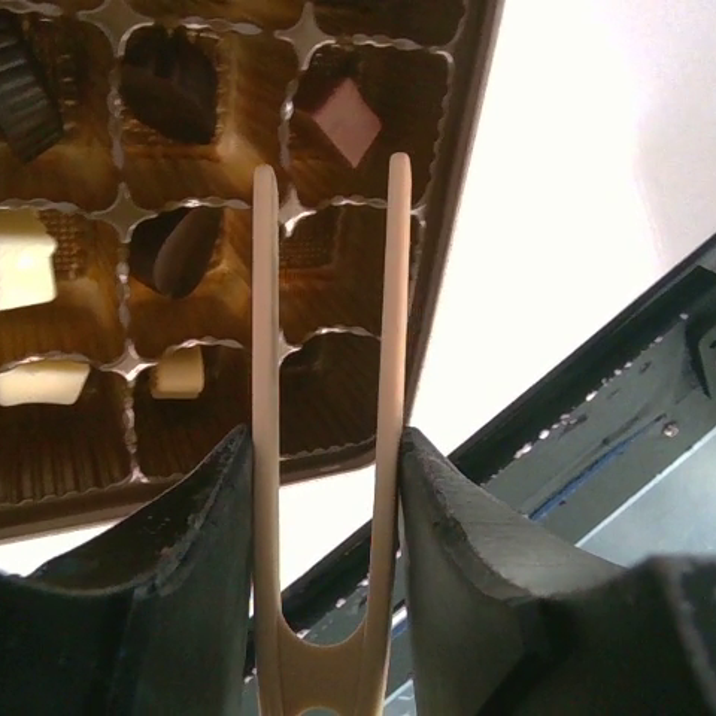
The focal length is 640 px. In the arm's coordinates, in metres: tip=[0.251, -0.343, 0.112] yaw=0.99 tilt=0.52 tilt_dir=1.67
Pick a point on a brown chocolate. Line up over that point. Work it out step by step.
Brown chocolate: pixel (166, 66)
Spot straight below the gripper: (242, 314)
Offset right in the picture ≈ -0.014 m
Offset up in the picture ≈ 0.072 m
Picture right, in the arm's axes = (cos(yaw), sin(yaw)) = (cos(0.99), sin(0.99)) = (0.549, 0.836)
Picture up, in the arm's axes = (-sin(yaw), cos(yaw)) = (-0.836, 0.549)
Move = offset right * picture right + offset up * picture up = -0.014 * (0.549, 0.836) + 0.072 * (-0.836, 0.549) = (-0.068, 0.028) m
Goal = tip + move = (0.251, -0.343) + (-0.068, 0.028) = (0.183, -0.315) m
Distance to move = sqrt((-0.068)^2 + 0.028^2) = 0.074 m
Lined up to begin with (within 0.02 m)? 0.074 >= 0.02, so no
